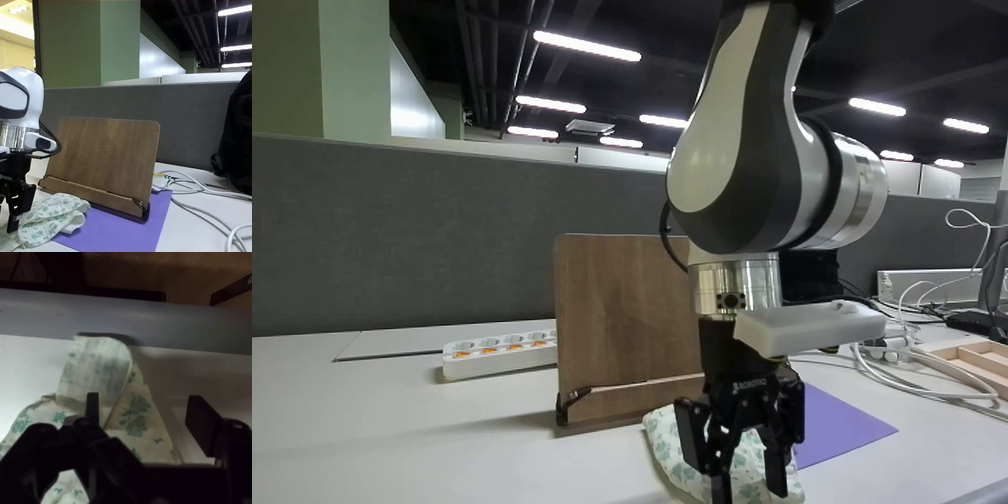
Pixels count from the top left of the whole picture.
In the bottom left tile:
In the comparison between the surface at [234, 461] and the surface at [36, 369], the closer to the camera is the surface at [234, 461].
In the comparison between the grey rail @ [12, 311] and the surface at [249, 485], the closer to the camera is the surface at [249, 485].
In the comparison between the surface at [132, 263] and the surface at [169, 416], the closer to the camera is the surface at [169, 416].
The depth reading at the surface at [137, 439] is 7 inches.
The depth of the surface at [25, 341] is 7 inches.
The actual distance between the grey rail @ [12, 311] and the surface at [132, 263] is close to 34 inches.
